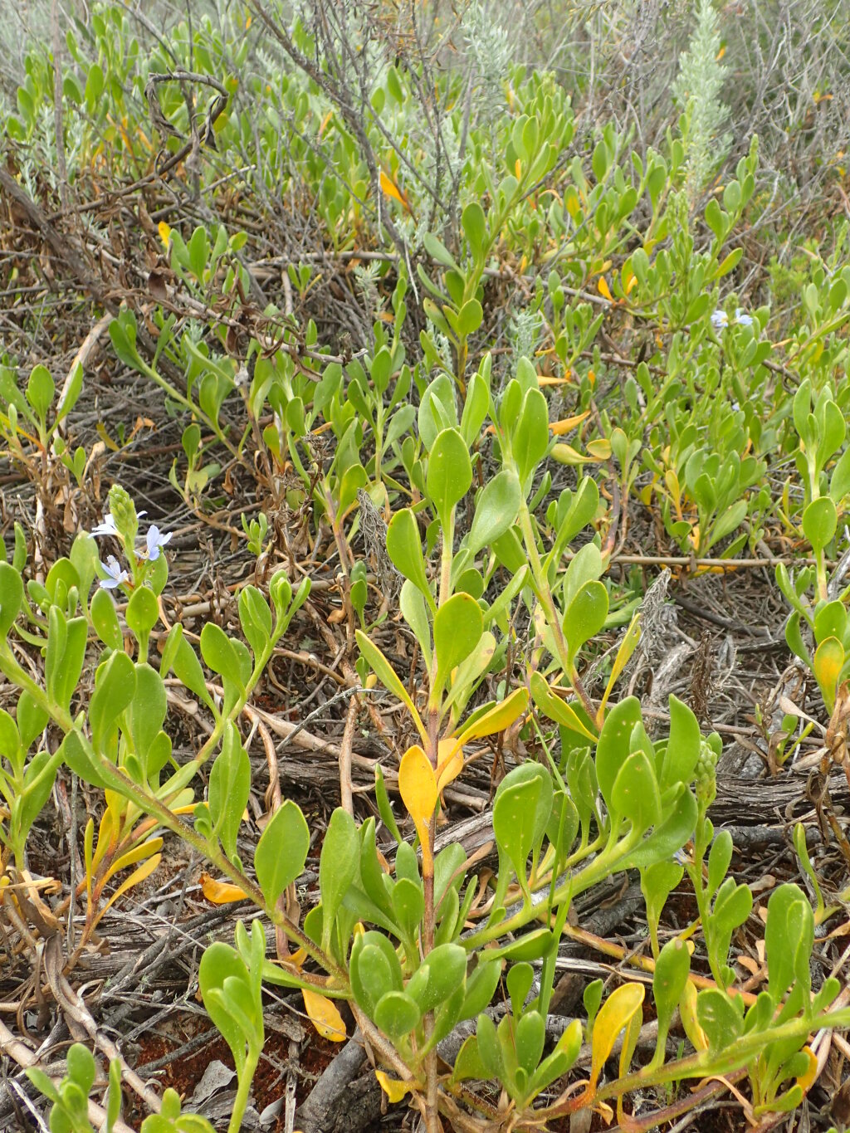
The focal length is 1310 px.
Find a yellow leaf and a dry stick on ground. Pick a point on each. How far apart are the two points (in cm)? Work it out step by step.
Yellow leaf: at (419, 797), depth ≈ 42.2 cm
Dry stick on ground: at (87, 1020), depth ≈ 46.6 cm
Gap in the image plane ≈ 14.7 cm
Depth gap = 46.6 - 42.2 = 4.4 cm
Straight-line distance = sqrt(gap in the image plane^2 + depth gap^2) = sqrt(14.7^2 + 4.4^2) = 15.3 cm
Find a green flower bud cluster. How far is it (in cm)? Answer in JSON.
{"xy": [707, 770], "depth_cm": 44.3}
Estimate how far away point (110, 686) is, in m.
0.412
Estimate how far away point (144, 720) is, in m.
0.435
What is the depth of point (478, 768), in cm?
62.8
